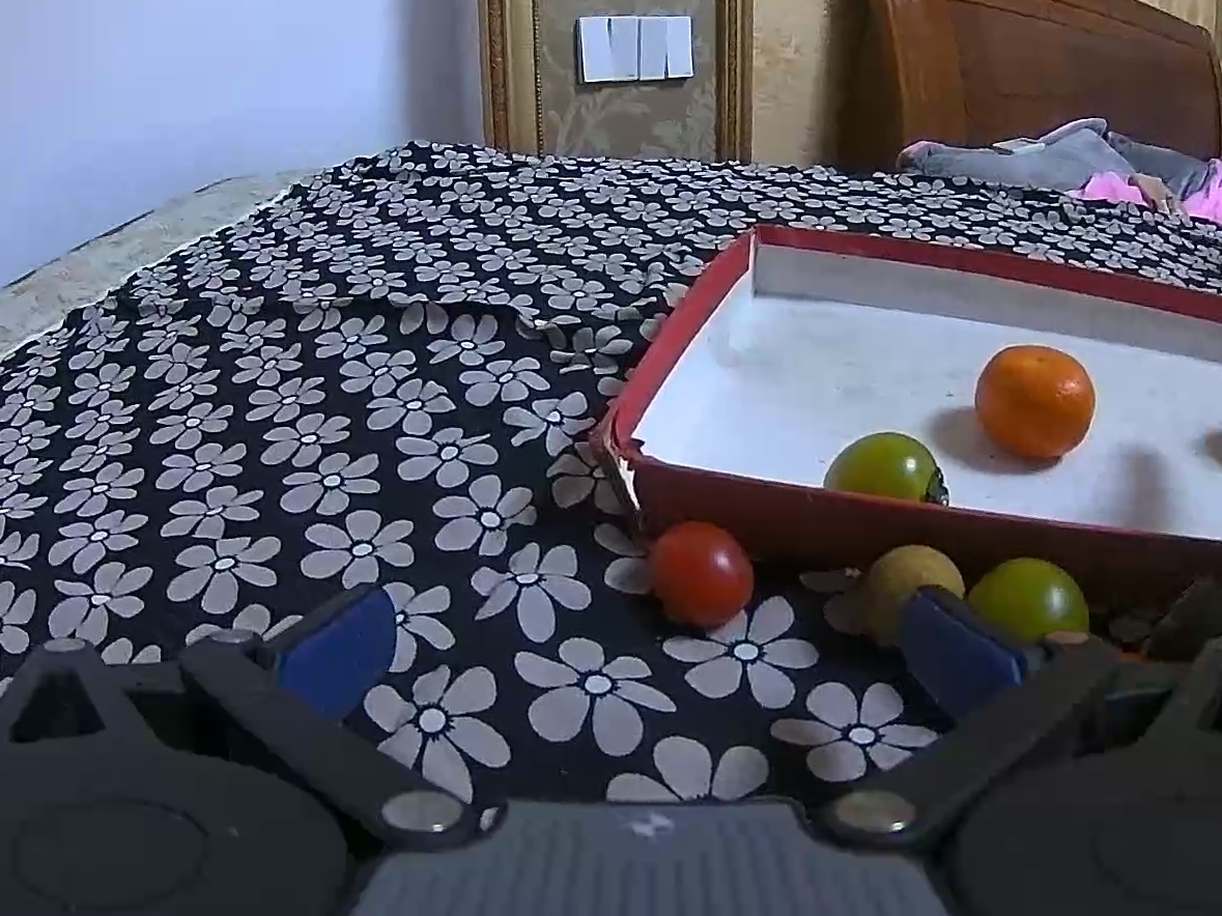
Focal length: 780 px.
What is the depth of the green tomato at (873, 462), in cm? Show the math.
Real size ≈ 2.9 cm
Opposite edges: (836, 457), (939, 471)
Size in the image = sqrt((939 - 836)^2 + (471 - 457)^2) = 104 px
Distance from the camera = focal length * real size / size in the image = 780 * 2.9 / 104 = 21.8 cm
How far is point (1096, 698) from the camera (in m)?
0.07
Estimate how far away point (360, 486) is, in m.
0.24
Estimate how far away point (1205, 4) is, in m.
1.86
